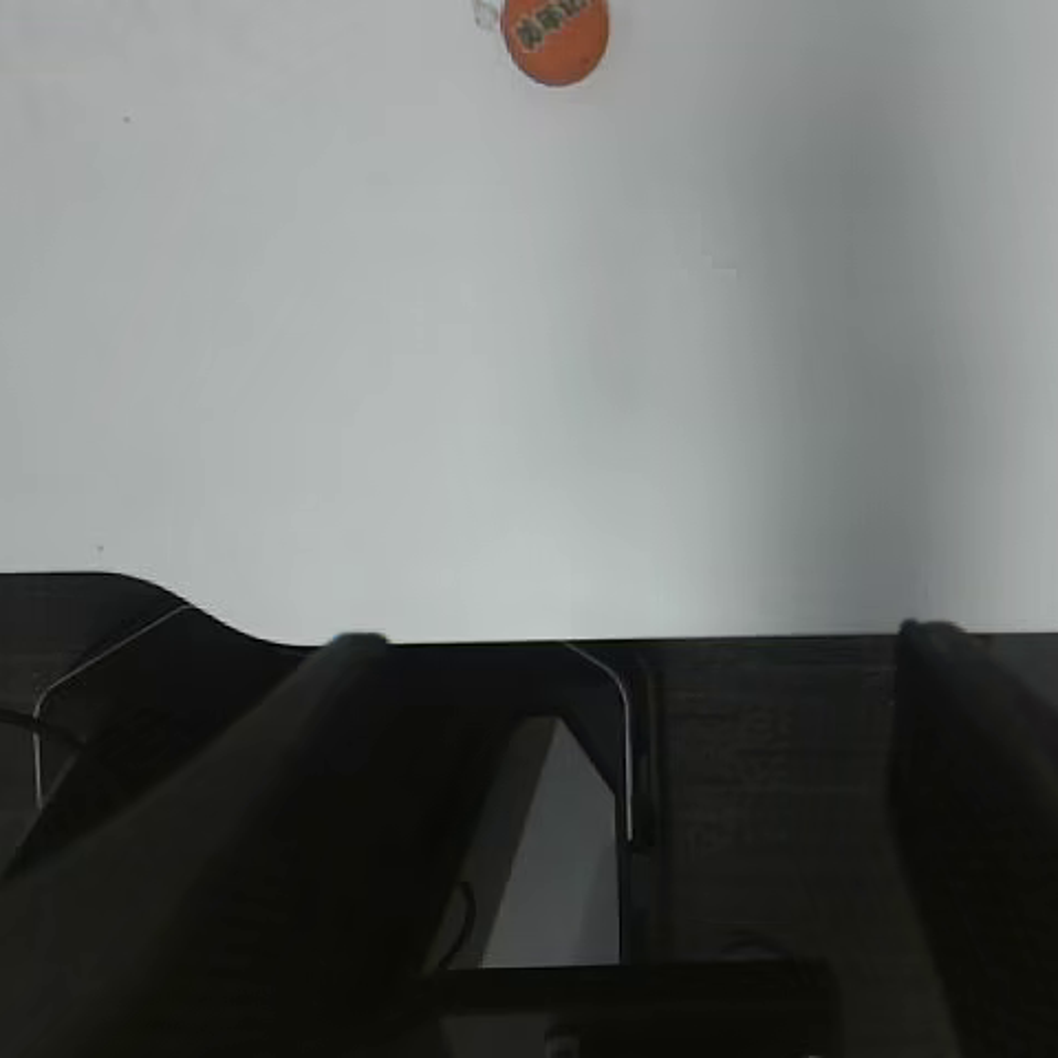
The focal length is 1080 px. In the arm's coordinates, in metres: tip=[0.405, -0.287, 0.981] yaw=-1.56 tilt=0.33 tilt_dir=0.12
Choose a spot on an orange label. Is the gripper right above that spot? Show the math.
Orange label: at (558, 38)
Going straight down, the gripper lands at: (658, 505)
Error right in the image ~ -0.026 m
Error up in the image ~ 0.129 m
Image right, in the arm's axes = (cos(yaw), sin(yaw)) = (cos(-1.56), sin(-1.56)) = (0.011, -1.000)
Image up, in the arm's axes = (-sin(yaw), cos(yaw)) = (1.000, 0.011)
Move = error right * image right + error up * image up = -0.026 * (0.011, -1.000) + 0.129 * (1.000, 0.011) = (0.129, 0.027) m
New position = tip + move = (0.405, -0.287) + (0.129, 0.027) = (0.534, -0.260) m
Length of the move = sqrt(0.129**2 + 0.027**2) = 0.132 m
Lined up (within 0.02 m)? 0.132 >= 0.02, so no
